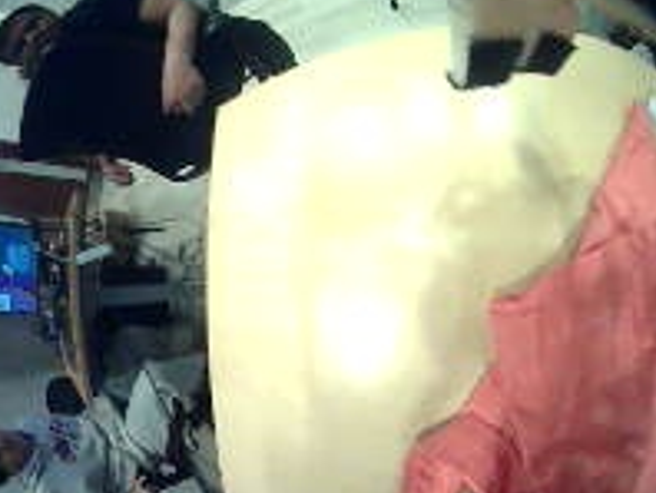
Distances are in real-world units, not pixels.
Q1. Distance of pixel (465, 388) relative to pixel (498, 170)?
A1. Around 15.2 cm

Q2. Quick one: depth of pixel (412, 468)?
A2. Around 13.0 cm

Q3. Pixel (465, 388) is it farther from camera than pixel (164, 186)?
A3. No

